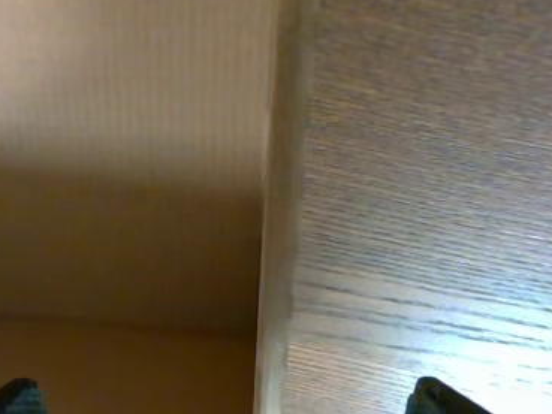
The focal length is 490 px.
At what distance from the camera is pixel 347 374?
0.203 m

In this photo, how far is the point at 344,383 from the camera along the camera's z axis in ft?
0.673

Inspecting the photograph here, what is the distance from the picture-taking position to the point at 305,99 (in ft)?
0.547

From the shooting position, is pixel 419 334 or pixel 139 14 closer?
pixel 139 14

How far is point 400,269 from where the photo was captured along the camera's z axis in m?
0.187

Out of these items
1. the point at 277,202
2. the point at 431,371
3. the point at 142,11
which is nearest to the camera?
the point at 142,11

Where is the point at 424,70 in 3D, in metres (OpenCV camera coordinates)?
(0.047, -0.044, 0.163)

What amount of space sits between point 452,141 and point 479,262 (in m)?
0.048

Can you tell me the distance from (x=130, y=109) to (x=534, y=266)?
0.157m

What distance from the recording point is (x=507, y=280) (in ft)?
0.612

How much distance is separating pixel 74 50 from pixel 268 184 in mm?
82

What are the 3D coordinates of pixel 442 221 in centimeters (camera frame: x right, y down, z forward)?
(5.9, 0.6, 18.0)

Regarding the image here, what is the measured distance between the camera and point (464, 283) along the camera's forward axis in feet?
0.616

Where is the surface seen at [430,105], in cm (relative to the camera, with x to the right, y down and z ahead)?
(5.0, -3.3, 16.7)

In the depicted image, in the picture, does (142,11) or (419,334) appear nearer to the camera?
(142,11)

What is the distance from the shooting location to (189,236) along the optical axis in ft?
0.605

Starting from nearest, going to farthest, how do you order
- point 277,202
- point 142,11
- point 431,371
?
1. point 142,11
2. point 277,202
3. point 431,371

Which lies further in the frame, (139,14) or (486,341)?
(486,341)

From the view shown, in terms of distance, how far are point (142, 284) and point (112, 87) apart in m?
0.077

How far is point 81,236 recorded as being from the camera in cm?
18.6

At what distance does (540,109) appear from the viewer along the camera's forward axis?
0.166 meters

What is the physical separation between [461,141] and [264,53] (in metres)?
0.072

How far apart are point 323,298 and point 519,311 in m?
0.074
